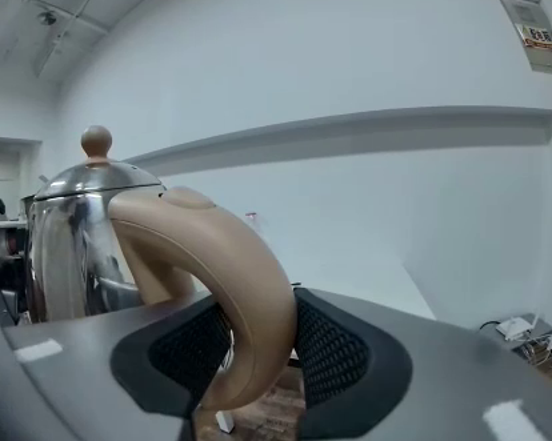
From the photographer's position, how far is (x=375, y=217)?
888 mm

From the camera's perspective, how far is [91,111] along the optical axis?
136.0cm

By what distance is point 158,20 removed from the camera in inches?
37.01

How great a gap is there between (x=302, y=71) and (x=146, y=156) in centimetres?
113.9

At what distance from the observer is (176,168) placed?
122.2 cm

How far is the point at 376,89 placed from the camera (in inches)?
25.72

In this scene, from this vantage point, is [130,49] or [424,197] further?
[130,49]

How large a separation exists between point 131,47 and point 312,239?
6.697 ft

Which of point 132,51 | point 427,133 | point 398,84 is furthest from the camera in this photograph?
point 132,51

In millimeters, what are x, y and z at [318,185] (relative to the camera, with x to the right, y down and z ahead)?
(203, -164, 947)

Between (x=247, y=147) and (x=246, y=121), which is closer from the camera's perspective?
(x=246, y=121)

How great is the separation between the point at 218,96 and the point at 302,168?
572 mm

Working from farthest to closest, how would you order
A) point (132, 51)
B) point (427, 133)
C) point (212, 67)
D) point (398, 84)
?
point (132, 51) > point (212, 67) > point (427, 133) > point (398, 84)

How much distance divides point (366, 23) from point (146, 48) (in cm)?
150.7

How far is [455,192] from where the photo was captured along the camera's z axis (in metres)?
0.738

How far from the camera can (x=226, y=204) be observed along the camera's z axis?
114.0 centimetres

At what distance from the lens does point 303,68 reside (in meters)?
0.729

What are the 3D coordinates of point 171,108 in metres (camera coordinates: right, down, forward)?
(-0.626, -0.657, 0.997)

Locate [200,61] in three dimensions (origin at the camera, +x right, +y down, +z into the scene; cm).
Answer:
(-42.3, -88.5, 88.2)

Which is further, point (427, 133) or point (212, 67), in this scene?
point (212, 67)

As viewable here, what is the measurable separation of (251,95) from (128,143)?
1.015 m

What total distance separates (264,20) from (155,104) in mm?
839

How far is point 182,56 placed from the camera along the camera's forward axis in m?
0.917
